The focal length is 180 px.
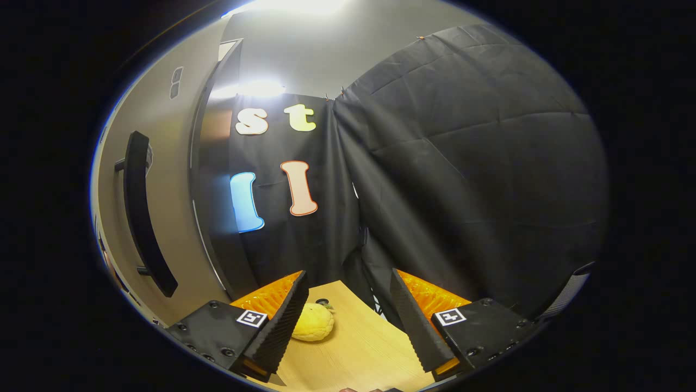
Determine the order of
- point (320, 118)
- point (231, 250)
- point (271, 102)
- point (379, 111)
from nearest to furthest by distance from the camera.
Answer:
1. point (231, 250)
2. point (379, 111)
3. point (271, 102)
4. point (320, 118)

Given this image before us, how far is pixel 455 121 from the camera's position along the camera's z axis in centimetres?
44.8

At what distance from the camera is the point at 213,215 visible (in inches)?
11.61

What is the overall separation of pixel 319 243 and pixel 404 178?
1.938 ft

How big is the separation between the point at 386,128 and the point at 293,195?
584 mm

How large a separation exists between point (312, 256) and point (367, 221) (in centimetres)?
38.7

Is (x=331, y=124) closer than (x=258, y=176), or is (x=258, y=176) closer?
(x=258, y=176)

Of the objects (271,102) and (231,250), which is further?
(271,102)

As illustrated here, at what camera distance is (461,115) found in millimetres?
423

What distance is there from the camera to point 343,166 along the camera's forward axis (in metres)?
1.046

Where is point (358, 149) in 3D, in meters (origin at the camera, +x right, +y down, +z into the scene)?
(0.057, -0.330, 0.958)

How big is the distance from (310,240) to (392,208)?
47.0 centimetres

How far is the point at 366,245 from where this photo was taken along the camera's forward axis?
1007 mm

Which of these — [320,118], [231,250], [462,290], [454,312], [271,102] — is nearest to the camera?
[454,312]

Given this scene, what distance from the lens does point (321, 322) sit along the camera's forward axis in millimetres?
437

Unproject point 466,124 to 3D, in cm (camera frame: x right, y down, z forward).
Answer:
(38.9, -28.2, 42.0)

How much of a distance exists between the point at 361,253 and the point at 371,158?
64.1cm

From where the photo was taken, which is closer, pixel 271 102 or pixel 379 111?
pixel 379 111

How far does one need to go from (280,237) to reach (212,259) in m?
0.544

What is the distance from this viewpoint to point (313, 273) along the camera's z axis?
0.875 m

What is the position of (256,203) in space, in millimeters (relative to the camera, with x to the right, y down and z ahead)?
(-421, 18, 720)

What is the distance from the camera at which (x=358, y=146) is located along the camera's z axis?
957mm

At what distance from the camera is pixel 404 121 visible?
641 mm
